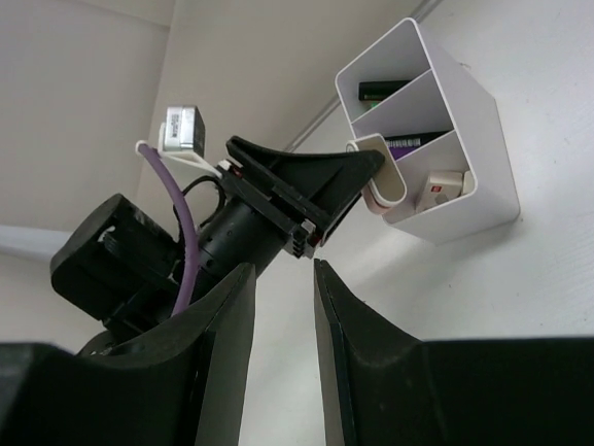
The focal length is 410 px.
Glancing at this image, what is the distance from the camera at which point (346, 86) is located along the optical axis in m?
0.40

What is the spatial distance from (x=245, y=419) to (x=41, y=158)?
570mm

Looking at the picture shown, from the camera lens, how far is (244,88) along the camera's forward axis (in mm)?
630

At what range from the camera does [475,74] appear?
43.4 cm

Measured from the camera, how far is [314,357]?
50.3cm

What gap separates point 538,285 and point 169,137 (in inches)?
12.36

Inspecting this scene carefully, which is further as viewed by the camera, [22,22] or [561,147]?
[22,22]

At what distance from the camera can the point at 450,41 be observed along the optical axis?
1.569 ft

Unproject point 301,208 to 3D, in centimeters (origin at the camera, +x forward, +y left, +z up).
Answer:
(29.2, -0.3, 1.0)

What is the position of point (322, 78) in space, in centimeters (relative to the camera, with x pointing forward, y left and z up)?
(63.8, -4.0, 22.7)

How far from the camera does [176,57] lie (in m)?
0.57

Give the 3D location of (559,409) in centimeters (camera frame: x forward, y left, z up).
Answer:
(3.0, -2.0, -1.4)

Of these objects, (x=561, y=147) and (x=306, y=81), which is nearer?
(x=561, y=147)

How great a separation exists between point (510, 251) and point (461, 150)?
0.317 ft

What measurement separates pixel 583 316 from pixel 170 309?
0.29 meters

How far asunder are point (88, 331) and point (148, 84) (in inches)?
23.75

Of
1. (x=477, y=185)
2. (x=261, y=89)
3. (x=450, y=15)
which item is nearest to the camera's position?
(x=477, y=185)

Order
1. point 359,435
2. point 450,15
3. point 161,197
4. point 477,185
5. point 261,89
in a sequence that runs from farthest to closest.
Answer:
point 161,197, point 261,89, point 450,15, point 477,185, point 359,435

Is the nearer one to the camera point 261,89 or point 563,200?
point 563,200

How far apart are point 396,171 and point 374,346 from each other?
0.889 ft

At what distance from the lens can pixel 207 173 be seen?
1.050 feet

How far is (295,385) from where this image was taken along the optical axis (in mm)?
516

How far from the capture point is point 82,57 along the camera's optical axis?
56.8 centimetres
